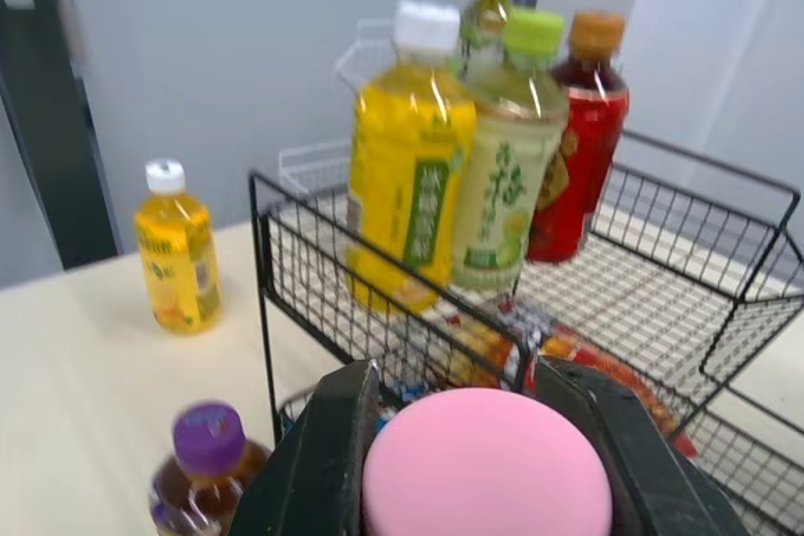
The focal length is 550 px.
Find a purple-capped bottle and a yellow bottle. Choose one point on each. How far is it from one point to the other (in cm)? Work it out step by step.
Purple-capped bottle: pixel (199, 486), depth ≈ 24.2 cm
Yellow bottle: pixel (174, 224), depth ≈ 44.6 cm
Offset across the image ≈ 18.3 cm
Depth offset = 44.6 - 24.2 = 20.4 cm
Distance = √(offset across the image² + depth offset²) = √(18.3² + 20.4²) = 27.4 cm
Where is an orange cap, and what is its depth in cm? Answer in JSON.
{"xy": [596, 29], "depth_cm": 30.3}
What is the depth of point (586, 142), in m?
0.326
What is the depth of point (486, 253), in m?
0.321
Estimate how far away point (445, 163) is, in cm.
25.5
